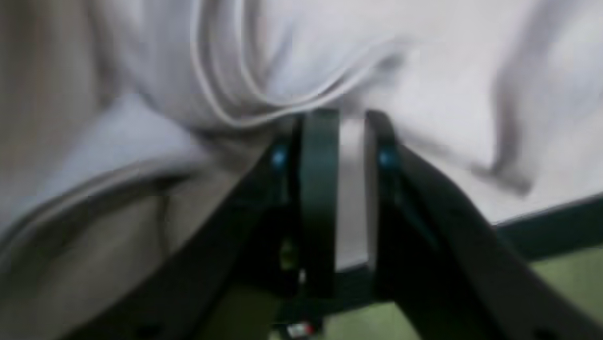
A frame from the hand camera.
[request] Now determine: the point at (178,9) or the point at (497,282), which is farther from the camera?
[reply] point at (178,9)
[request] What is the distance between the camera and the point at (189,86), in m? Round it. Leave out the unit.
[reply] 0.13
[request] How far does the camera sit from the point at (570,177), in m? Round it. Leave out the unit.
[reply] 0.15
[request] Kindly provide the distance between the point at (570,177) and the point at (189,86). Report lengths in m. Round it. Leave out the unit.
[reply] 0.14
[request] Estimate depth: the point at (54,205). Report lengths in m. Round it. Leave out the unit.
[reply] 0.14
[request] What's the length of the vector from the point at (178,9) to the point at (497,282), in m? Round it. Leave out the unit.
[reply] 0.12
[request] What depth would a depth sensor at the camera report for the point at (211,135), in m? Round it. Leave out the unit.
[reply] 0.14
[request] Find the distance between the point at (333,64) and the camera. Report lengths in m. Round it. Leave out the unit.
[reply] 0.14
